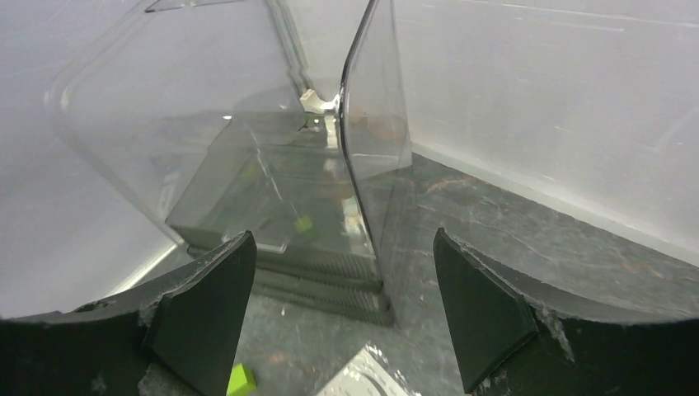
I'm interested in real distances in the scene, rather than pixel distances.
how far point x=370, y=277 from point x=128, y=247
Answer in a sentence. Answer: The segment joining point x=370, y=277 and point x=128, y=247 has a length of 48 cm.
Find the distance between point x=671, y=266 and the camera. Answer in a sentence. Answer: The estimated depth of point x=671, y=266 from the camera is 39 cm.
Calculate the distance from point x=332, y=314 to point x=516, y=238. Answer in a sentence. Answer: A straight line from point x=332, y=314 to point x=516, y=238 would be 25 cm long.
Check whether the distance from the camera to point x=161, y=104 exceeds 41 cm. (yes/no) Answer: yes
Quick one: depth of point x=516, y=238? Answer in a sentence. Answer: Relative to the camera, point x=516, y=238 sits at a depth of 46 cm.
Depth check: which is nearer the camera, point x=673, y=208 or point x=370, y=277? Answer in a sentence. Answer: When point x=673, y=208 and point x=370, y=277 are compared by distance to the camera, the closer is point x=370, y=277.
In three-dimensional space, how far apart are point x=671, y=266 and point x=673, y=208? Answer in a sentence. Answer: Measured point to point, point x=671, y=266 and point x=673, y=208 are 7 cm apart.
